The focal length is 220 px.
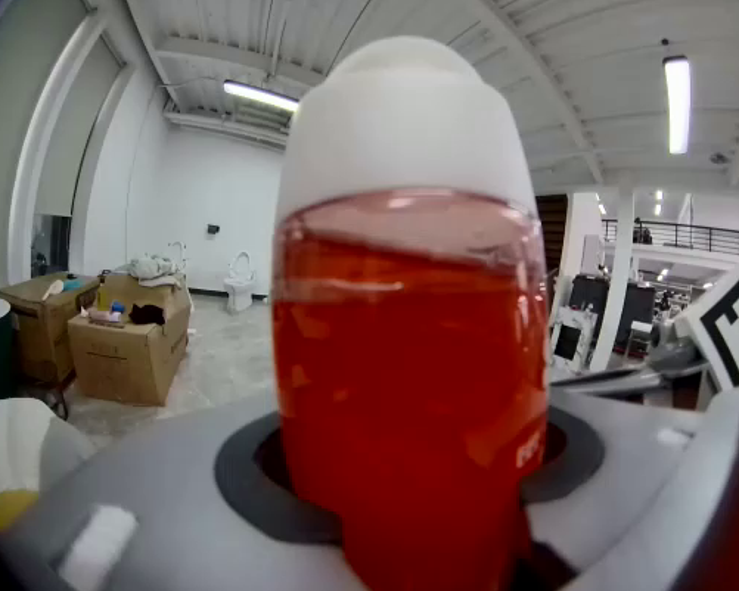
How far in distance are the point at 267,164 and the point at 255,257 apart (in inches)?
58.26

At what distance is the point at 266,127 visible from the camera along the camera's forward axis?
2625 mm

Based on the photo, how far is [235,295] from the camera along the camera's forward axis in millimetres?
2798

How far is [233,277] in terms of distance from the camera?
115.28 inches

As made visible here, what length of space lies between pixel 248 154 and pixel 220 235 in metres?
1.322

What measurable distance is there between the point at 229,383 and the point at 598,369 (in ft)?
12.930

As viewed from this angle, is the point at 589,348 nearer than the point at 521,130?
No

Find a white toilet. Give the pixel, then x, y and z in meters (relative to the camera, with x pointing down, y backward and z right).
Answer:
[239,286], at (-0.091, -2.815, -1.723)

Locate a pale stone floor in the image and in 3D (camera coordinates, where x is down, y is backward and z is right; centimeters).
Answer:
(220, 363), at (55.6, -165.6, -120.6)

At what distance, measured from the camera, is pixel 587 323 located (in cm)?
188.8

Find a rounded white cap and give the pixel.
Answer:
(404, 120)

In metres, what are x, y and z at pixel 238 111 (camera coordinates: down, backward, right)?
(-2.552, -2.410, -2.012)

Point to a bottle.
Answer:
(407, 341)

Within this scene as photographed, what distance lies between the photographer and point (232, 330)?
2292 mm

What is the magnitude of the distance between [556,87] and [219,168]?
4.320 meters

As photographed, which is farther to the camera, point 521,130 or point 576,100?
point 521,130

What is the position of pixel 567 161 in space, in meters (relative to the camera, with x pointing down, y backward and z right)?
(-1.831, -1.976, 2.668)

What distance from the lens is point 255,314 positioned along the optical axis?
2.915 meters

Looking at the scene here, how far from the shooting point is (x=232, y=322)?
2503mm

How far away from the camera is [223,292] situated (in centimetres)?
328.0

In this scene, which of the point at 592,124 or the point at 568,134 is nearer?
the point at 592,124
